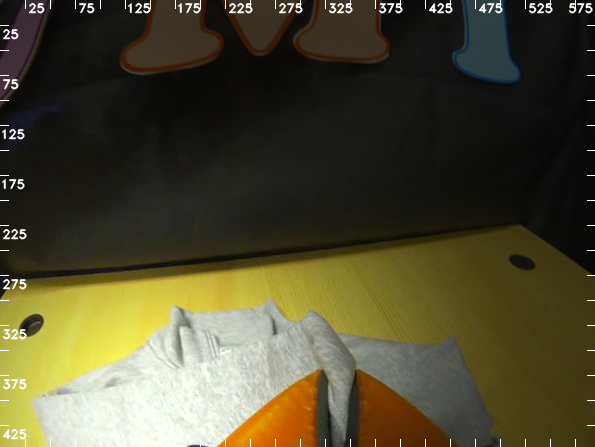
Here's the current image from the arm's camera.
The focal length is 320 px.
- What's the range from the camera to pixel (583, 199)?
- 48 centimeters.
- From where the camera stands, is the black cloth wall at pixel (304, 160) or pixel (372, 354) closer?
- Pixel (372, 354) is the nearer one.
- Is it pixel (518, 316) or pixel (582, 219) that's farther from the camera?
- The farther one is pixel (582, 219).
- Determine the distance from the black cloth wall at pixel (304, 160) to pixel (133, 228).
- Close to 26 centimeters.
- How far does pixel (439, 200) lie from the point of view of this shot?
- Roughly 47 centimeters from the viewpoint.
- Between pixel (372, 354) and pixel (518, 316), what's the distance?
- Somewhere around 22 centimeters.
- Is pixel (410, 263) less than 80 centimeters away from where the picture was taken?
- yes
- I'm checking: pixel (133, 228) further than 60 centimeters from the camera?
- no
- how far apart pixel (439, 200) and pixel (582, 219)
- My estimate is 41 centimeters.
